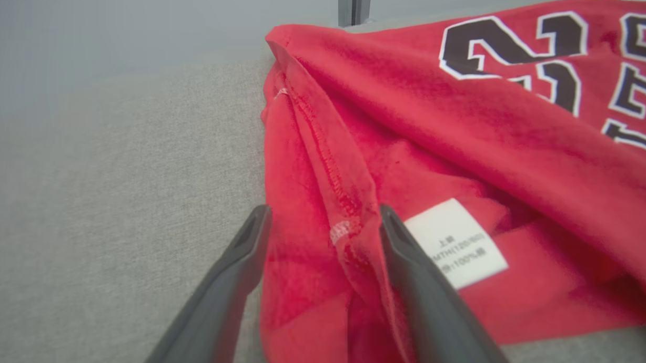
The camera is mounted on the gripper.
What distance is the white care label at (456, 242) from the camera at? [inches] Approx. 3.4 inches.
Tell me how far into the scene the spot at pixel (303, 201) sits, measured from the camera. [inches] Approx. 4.9 inches.
Distance from the spot at pixel (559, 55) to the white care label at (456, 242)? [inches] Approx. 5.4 inches.
Which sits closer to the camera, the spot at pixel (559, 55) or the spot at pixel (296, 326), in this frame? The spot at pixel (296, 326).
Please compare the spot at pixel (511, 48) and the spot at pixel (294, 50) and say which is nearer to the camera. The spot at pixel (511, 48).
